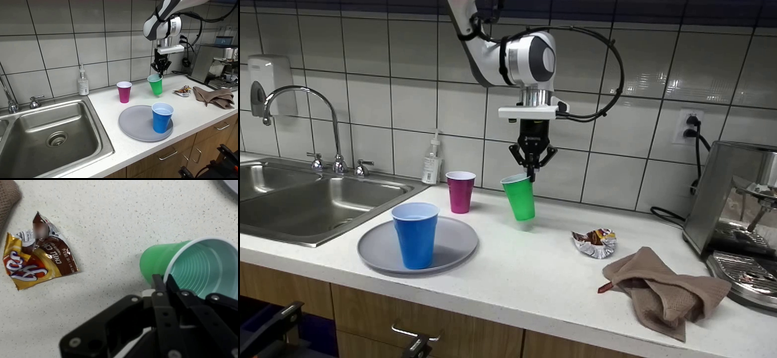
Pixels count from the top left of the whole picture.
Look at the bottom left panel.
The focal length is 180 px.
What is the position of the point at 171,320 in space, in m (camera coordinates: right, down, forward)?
(0.026, 0.026, 0.089)

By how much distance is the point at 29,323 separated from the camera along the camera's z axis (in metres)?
0.38

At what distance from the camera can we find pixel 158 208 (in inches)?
11.36

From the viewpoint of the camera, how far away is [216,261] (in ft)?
0.64

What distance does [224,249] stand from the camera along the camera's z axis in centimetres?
17.8

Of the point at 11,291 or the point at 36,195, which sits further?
the point at 11,291

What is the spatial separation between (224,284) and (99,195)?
0.741 feet

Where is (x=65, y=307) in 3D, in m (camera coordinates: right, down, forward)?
(-0.104, 0.075, 0.360)

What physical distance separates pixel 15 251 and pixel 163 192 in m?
0.25

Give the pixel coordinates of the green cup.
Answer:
(154, 256)

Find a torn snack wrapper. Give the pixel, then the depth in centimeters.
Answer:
(43, 261), 31.5 centimeters

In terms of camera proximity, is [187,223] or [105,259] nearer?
[187,223]

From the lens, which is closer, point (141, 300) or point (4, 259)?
point (141, 300)

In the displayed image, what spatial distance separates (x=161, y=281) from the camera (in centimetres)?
15.0

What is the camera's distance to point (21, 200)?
12.34 inches

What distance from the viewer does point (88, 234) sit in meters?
0.32

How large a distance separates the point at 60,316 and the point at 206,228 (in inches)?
12.40

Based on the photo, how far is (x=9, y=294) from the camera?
1.203ft

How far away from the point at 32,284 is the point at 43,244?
9.1 centimetres
